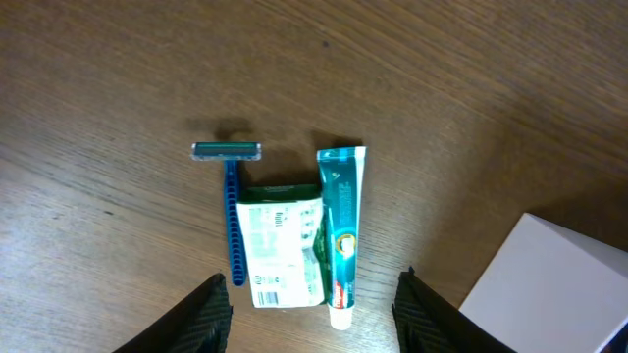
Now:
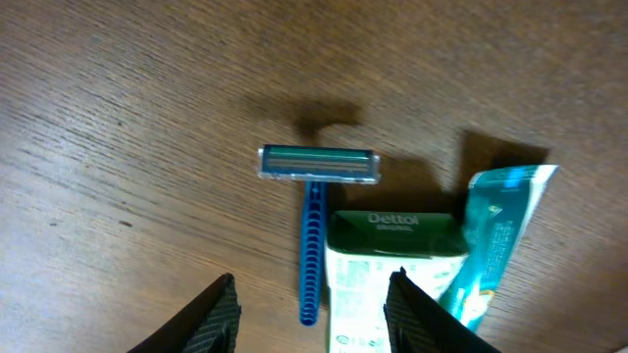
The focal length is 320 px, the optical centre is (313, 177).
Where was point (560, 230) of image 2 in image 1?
[390, 193]
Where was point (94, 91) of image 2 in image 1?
[98, 121]
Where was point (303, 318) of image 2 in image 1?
[235, 279]
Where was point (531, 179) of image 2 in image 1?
[354, 156]
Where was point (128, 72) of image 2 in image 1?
[119, 108]
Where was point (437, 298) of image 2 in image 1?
[309, 236]
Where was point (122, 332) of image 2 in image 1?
[94, 322]
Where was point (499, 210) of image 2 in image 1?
[338, 175]
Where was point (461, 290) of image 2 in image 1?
[332, 236]
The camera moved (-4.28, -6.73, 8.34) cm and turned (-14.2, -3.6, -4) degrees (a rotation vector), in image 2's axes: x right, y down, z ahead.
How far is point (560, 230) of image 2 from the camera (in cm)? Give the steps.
Match in image 1: (390, 193)
Lens distortion: small
With the camera's turn undone = (390, 193) rotated by (14.2, 3.6, 4) degrees = (415, 119)
Shift in x = 415 - 560 = -145 px
Pixels from centre = 415 - 313 = 102 px
Depth = (focal length * move right - pixels from centre * move ahead) / shift = (320 * (-4.28) - 102 * 8.34) / (-145) = (-1369.6 - 850.68) / (-145) = -2220.28 / (-145) = 15.3 cm
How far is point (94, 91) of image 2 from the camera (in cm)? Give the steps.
Match in image 1: (98, 121)
Lens distortion: small
With the camera's turn undone = (98, 121) rotated by (14.2, 3.6, 4) degrees = (117, 23)
Shift in y = 23 - 91 = -68 px
Pixels from centre = 23 - 177 = -154 px
Depth = (focal length * move down - pixels from centre * move ahead) / shift = (320 * (-6.73) - (-154) * 8.34) / (-68) = (-2153.6 - (-1284.36)) / (-68) = -869.24 / (-68) = 12.8 cm
